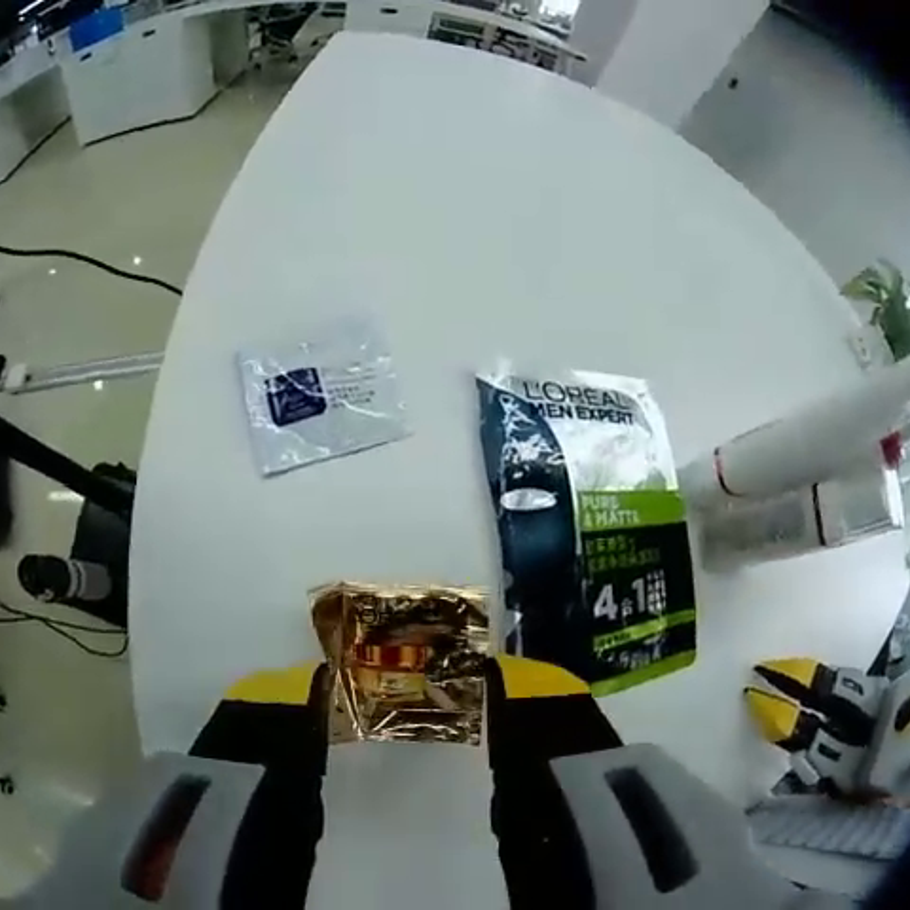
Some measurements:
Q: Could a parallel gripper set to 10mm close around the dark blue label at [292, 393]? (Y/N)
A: N
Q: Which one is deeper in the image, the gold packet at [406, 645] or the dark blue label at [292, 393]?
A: the dark blue label
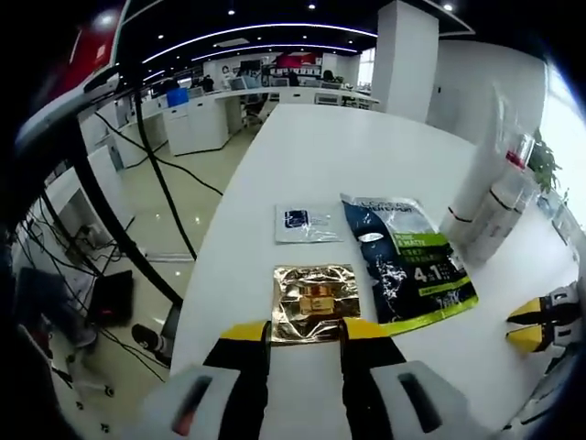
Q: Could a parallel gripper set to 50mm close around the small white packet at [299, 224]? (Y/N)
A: N
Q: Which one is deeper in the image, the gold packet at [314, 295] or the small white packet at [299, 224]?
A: the small white packet
